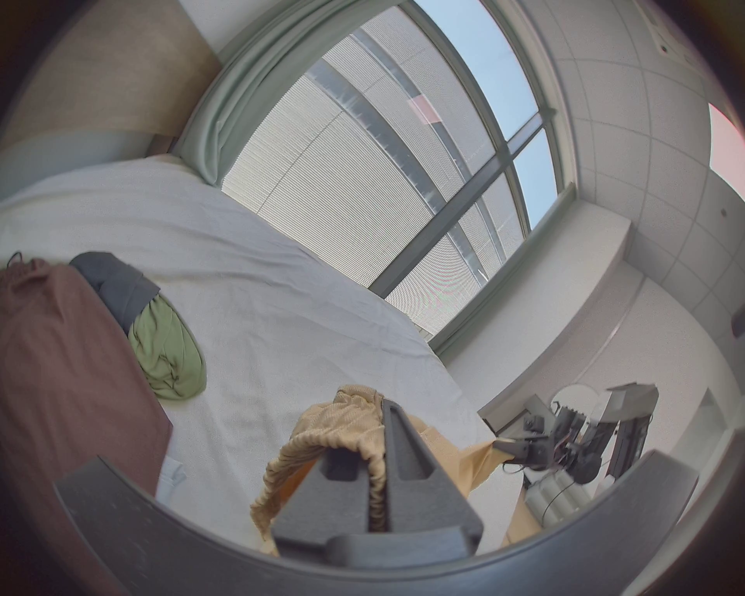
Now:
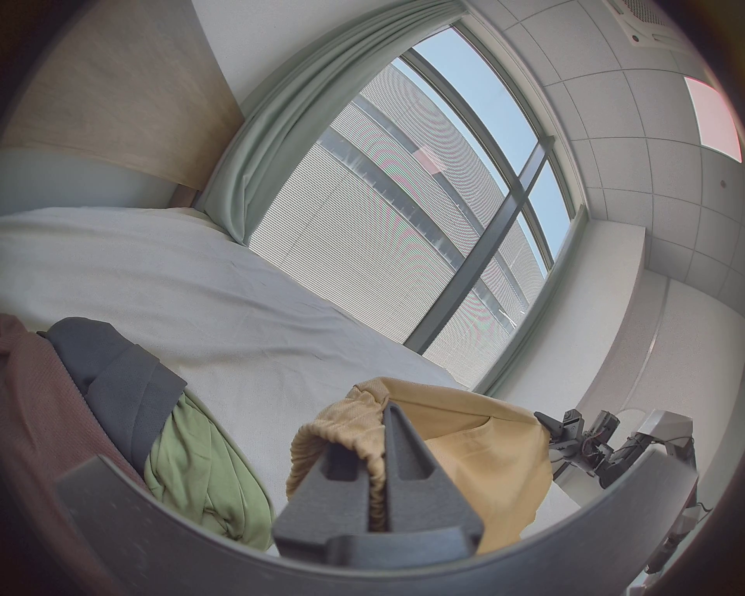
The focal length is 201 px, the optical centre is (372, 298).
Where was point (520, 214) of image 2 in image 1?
[502, 176]
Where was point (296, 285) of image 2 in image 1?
[264, 224]
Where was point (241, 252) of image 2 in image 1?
[213, 193]
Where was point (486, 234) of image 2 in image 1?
[462, 190]
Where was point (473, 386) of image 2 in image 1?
[435, 333]
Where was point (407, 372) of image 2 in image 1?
[359, 309]
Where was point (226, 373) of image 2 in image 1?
[189, 287]
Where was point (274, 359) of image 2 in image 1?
[228, 280]
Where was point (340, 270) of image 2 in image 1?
[309, 211]
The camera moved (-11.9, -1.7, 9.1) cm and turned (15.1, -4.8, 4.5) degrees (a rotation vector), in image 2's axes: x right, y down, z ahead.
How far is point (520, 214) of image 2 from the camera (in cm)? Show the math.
Match in image 1: (502, 176)
Lens distortion: too large to triangulate
Depth: about 144.3 cm
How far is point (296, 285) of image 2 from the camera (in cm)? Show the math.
Match in image 1: (264, 224)
Lens distortion: too large to triangulate
Depth: about 90.5 cm
